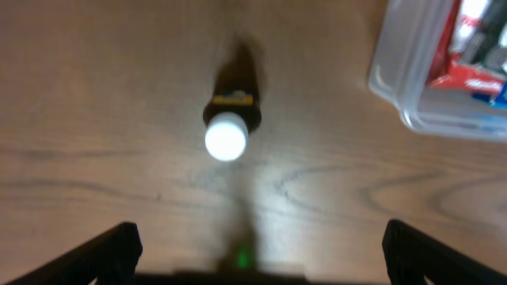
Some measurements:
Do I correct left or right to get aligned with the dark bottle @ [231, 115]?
Left
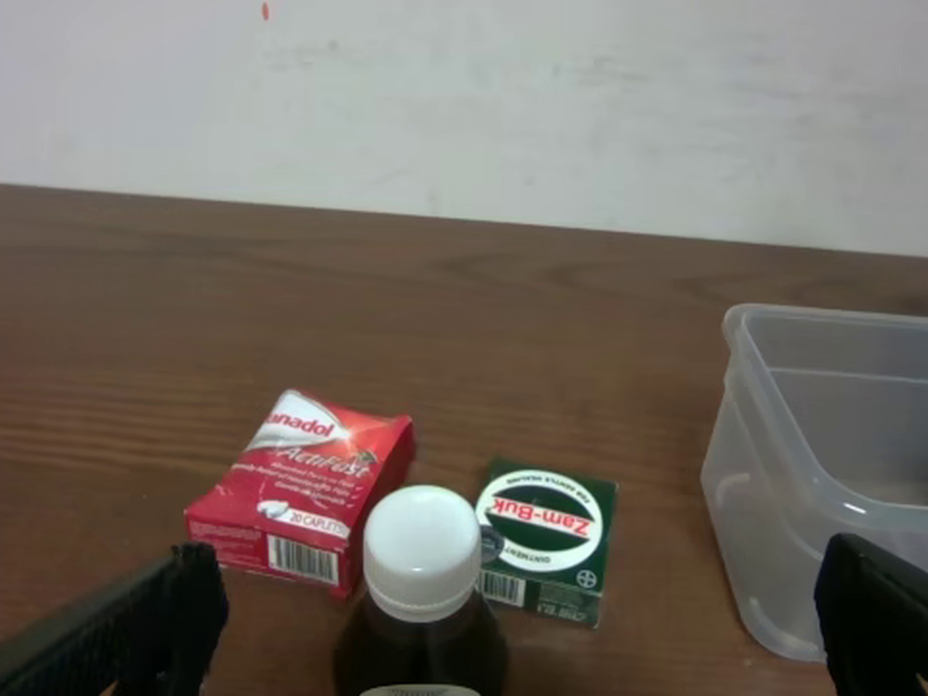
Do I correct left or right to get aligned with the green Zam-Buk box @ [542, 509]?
Right
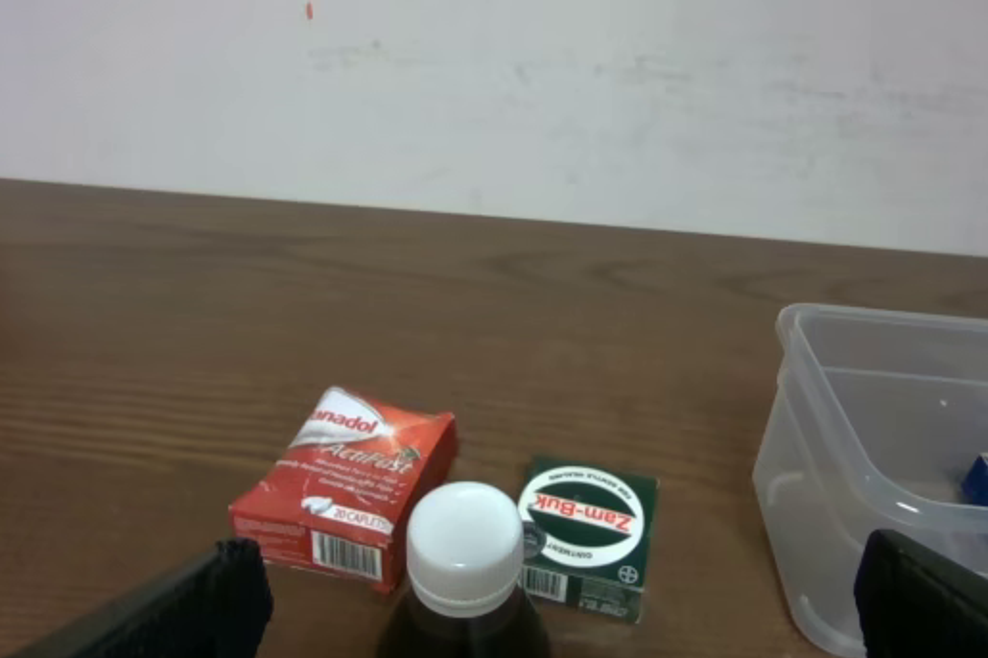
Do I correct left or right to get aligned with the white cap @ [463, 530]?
Left
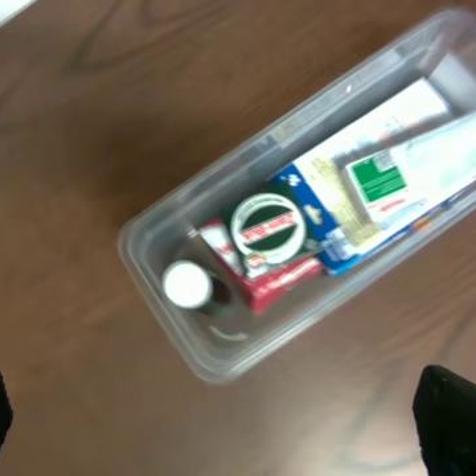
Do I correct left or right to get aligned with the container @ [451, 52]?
Right
